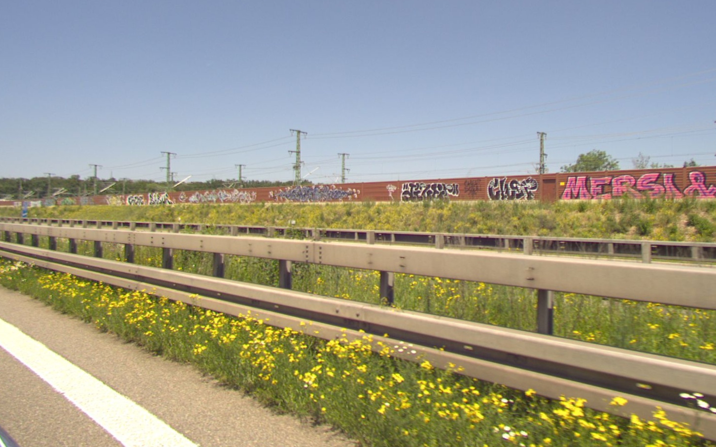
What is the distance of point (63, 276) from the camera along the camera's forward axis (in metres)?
9.87

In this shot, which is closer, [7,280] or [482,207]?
[7,280]

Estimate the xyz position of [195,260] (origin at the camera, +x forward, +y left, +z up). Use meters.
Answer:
(9.82, 3.13, -0.68)

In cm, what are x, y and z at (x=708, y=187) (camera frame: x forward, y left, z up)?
(2977, -2230, 217)

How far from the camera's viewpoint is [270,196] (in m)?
63.9

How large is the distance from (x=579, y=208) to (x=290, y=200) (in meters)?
36.0

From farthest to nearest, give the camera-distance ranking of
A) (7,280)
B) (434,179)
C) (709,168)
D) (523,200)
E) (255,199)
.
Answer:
(255,199), (434,179), (523,200), (709,168), (7,280)

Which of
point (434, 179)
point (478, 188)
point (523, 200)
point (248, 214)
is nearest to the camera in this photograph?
point (523, 200)

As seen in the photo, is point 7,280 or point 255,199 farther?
point 255,199

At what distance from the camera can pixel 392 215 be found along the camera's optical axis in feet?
144

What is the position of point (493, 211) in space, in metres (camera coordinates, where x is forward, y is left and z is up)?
(37.58, -10.54, 0.87)

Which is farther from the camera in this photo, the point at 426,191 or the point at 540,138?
the point at 540,138

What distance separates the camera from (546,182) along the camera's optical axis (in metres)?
37.7

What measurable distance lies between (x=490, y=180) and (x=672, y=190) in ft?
45.4

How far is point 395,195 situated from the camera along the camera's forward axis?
48.9m

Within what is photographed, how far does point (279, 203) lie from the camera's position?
6265cm

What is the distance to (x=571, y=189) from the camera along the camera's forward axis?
36283 millimetres

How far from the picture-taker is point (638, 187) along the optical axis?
32.8 metres

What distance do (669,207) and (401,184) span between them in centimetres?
2417

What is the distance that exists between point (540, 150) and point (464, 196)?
35379 mm

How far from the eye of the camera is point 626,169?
33.4 meters

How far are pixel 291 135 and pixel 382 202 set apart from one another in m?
29.2

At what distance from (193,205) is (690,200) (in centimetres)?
6753
